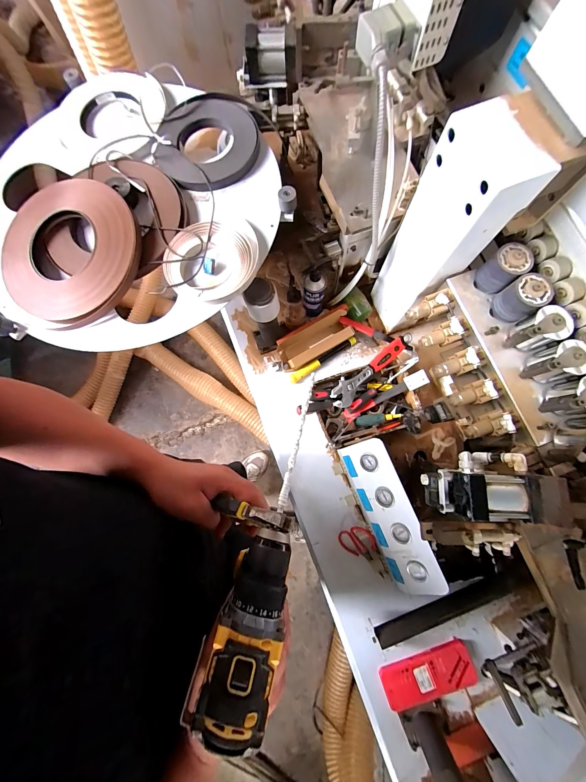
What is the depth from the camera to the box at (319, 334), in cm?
89.0
